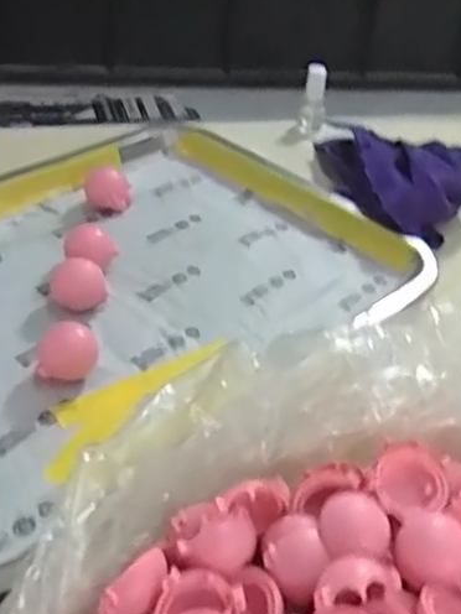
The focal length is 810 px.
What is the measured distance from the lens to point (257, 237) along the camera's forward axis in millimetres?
541

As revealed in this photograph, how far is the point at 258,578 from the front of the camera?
1.022 ft

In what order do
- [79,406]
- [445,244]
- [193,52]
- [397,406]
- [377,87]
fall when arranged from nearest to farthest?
[397,406], [79,406], [445,244], [193,52], [377,87]

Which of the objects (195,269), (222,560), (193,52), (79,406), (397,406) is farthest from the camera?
(193,52)

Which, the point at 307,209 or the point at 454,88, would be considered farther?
the point at 454,88

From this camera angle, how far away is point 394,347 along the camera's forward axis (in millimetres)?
364

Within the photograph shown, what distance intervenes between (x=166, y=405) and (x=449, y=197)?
28.3cm

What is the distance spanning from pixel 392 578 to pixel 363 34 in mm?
574

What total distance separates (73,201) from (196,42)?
0.220 metres

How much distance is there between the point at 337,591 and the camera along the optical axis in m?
0.287

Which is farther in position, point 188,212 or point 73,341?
point 188,212

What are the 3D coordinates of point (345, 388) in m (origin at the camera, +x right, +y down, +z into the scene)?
(0.049, 0.034, 0.344)

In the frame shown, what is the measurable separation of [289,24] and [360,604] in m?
0.551

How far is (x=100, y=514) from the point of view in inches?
12.70

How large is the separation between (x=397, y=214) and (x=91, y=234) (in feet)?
0.677

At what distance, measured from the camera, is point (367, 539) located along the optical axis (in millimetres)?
314

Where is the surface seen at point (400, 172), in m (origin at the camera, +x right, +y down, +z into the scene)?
(0.117, -0.093, 0.545)

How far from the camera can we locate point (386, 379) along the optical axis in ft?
1.155

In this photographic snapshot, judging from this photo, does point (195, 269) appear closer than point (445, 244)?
Yes

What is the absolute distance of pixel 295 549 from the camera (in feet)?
1.024

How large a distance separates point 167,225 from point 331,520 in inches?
10.89

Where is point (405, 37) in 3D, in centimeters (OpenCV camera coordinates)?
(16.7, -25.7, 74.6)

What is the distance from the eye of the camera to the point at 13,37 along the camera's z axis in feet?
2.193
